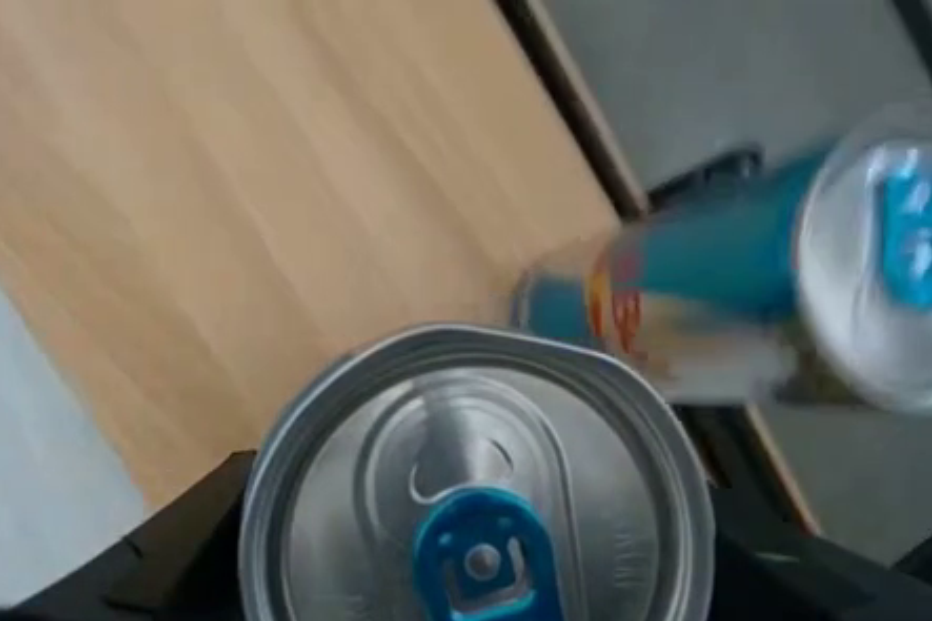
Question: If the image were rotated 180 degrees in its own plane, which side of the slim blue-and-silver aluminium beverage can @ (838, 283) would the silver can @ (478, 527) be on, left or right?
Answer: Right.

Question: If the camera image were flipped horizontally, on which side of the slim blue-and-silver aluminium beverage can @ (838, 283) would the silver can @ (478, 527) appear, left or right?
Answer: Right.

